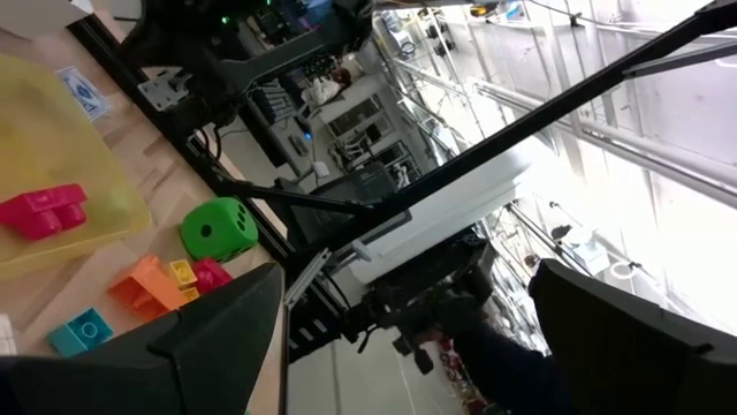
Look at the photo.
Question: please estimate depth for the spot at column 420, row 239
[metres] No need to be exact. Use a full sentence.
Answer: From the lens, the spot at column 420, row 239 is about 3.7 metres away.

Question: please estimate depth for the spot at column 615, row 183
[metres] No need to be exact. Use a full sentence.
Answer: From the lens, the spot at column 615, row 183 is about 3.6 metres away.

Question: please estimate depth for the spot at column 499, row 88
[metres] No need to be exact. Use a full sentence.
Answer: From the lens, the spot at column 499, row 88 is about 4.3 metres away.

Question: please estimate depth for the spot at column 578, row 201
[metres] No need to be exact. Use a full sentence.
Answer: From the lens, the spot at column 578, row 201 is about 4.2 metres away.

